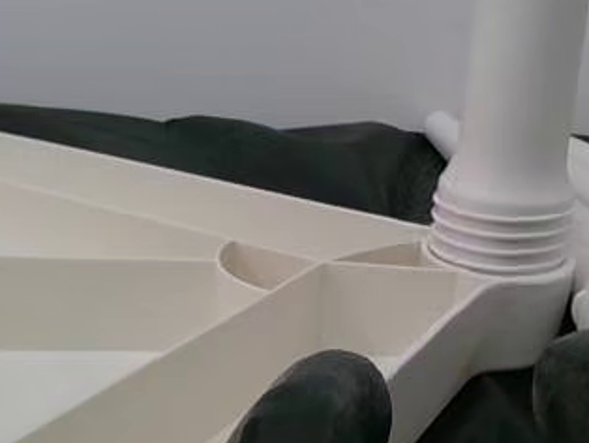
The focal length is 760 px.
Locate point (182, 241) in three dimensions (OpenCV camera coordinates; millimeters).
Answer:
(-41, 8, 293)

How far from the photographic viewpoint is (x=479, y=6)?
235mm

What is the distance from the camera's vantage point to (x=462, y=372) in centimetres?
24.0

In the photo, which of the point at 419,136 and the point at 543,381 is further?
the point at 419,136

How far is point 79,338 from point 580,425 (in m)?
0.209

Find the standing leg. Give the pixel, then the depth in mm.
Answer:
[528, 44], 232 mm

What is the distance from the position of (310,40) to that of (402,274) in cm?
37.9

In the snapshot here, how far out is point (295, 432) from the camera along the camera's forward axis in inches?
2.85

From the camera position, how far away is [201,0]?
602mm

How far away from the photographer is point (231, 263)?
281 mm

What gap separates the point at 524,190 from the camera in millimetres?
239

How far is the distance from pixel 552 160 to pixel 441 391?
0.085 meters

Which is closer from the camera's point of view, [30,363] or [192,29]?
[30,363]

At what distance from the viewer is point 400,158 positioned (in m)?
0.548

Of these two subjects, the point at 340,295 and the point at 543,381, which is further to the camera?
the point at 340,295

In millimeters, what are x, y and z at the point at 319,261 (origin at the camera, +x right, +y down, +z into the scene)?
(9, 14, 265)

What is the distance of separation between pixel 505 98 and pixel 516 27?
21 millimetres

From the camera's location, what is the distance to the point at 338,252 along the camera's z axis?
0.291m
